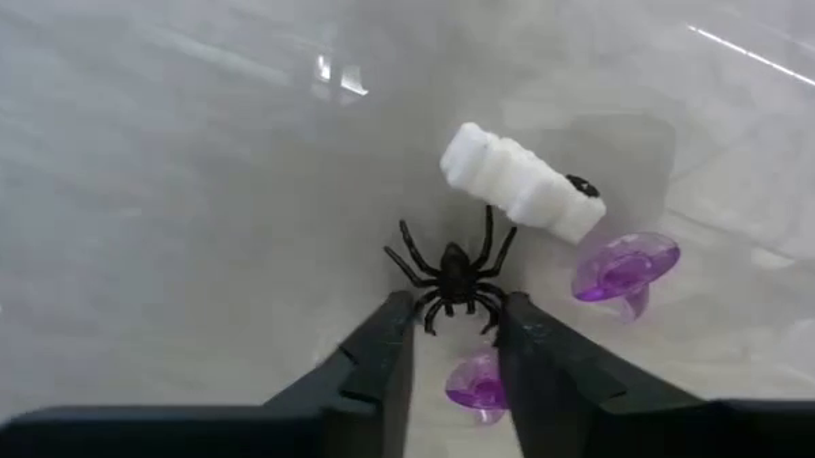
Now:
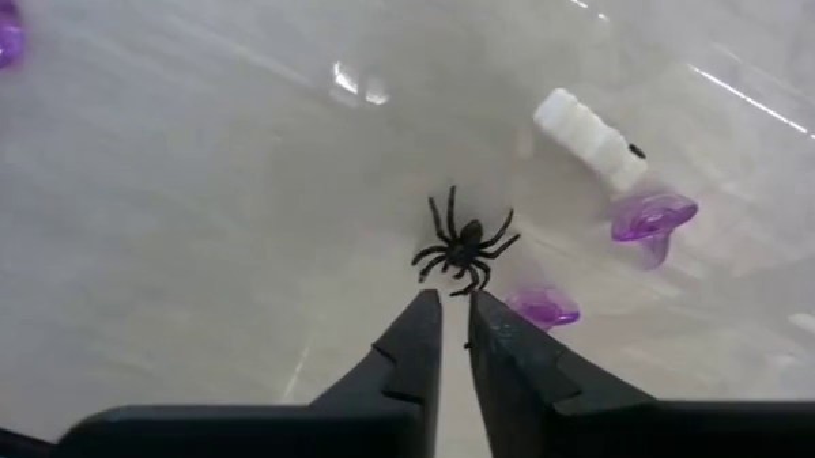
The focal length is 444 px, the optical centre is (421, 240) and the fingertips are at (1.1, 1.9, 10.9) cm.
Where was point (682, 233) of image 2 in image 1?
[665, 279]
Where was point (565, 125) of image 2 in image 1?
[476, 178]
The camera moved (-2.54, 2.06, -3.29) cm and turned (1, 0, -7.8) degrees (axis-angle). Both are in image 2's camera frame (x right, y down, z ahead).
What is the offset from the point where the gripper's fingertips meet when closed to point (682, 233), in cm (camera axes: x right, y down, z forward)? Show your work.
In image 1: (665, 279)
Lens distortion: small
Corrected for the turn = (665, 279) rotated by (-1, 0, 7.8) degrees = (657, 320)
Disparity in y = 320 - 233 = 87 px
Pixels from centre = 320 - 240 = 80 px
Depth = (focal length * move down - pixels from centre * move ahead) / disparity = (444 * 2.06 - 80 * (-3.29)) / 87 = (914.64 - (-263.2)) / 87 = 1177.84 / 87 = 13.5 cm
Right of the camera = (x - centre x) * depth / focal length = (682 - 421) * 13.5 / 444 = 7.9 cm
Down from the camera = (y - centre y) * depth / focal length = (233 - 240) * 13.5 / 444 = -0.2 cm
Offset = (right, down, depth) - fingertips = (7.9, -0.2, 13.5) - (1.1, 1.9, 10.9) = (6.8, -2.1, 2.6) cm
Between the fingers? no
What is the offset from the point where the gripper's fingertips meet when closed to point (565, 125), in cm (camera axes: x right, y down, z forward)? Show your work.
In image 1: (476, 178)
Lens distortion: small
Corrected for the turn = (476, 178) rotated by (-1, 0, 7.8) degrees = (483, 194)
Disparity in x = 483 - 565 = -82 px
Pixels from centre = 483 - 421 = 62 px
Depth = (focal length * move right - pixels from centre * move ahead) / disparity = (444 * (-2.54) - 62 * (-3.29)) / (-82) = (-1127.76 - (-203.98)) / (-82) = -923.78 / (-82) = 11.3 cm
Right of the camera = (x - centre x) * depth / focal length = (565 - 421) * 11.3 / 444 = 3.7 cm
Down from the camera = (y - centre y) * depth / focal length = (125 - 240) * 11.3 / 444 = -2.9 cm
Offset = (right, down, depth) - fingertips = (3.7, -2.9, 11.3) - (1.1, 1.9, 10.9) = (2.6, -4.8, 0.4) cm
Between the fingers? no
